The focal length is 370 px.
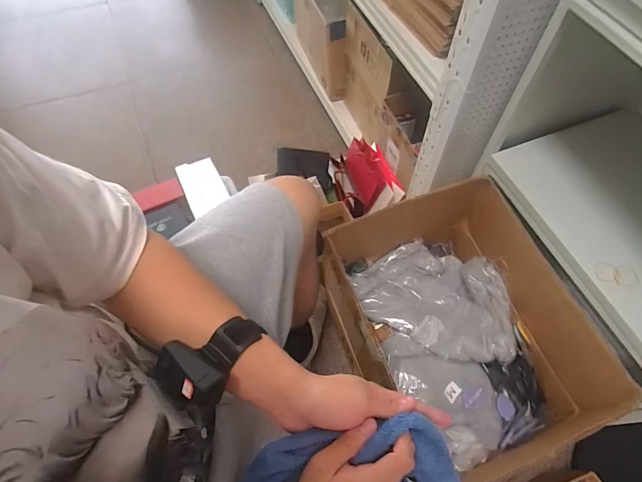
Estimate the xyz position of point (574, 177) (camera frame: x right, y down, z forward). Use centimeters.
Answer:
(59.2, -14.7, 81.8)

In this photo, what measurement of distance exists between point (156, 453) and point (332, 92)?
1.354m

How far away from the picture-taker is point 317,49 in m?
1.334

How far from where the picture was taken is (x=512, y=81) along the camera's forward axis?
27.01 inches

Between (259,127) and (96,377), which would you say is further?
(259,127)

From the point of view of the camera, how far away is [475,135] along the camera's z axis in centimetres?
78.6

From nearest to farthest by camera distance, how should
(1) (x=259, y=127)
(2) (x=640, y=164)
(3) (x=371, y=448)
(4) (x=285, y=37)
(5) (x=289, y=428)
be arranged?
(3) (x=371, y=448) < (5) (x=289, y=428) < (2) (x=640, y=164) < (1) (x=259, y=127) < (4) (x=285, y=37)

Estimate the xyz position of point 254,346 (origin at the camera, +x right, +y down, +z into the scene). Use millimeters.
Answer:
(-64, 105, 366)

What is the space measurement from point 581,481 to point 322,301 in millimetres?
744

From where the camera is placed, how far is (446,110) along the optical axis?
73.5 cm

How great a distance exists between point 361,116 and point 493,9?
78.5 cm

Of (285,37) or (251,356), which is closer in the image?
(251,356)

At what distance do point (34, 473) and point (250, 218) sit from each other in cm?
40.7

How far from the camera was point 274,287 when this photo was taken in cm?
59.4

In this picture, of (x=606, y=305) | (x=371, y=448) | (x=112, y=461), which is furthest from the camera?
(x=606, y=305)

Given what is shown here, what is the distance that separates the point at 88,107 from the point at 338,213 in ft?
3.744

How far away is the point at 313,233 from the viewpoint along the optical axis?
0.722m

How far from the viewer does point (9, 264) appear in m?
0.266

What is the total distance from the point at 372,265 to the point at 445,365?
1.011 ft

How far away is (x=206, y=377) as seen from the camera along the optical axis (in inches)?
13.05

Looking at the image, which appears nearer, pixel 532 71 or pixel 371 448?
pixel 371 448

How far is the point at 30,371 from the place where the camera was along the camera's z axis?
222 mm

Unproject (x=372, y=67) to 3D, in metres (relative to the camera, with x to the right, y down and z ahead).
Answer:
(0.159, -0.508, 1.121)
